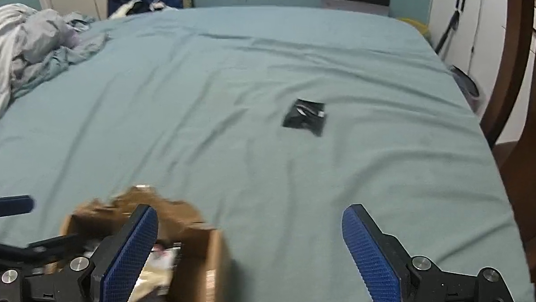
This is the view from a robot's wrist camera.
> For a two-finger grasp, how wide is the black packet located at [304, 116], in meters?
0.059 meters
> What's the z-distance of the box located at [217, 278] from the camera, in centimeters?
20.5 centimeters
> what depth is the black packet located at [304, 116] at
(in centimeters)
42.5 centimeters
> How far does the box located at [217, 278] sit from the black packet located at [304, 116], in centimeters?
28.7 centimeters
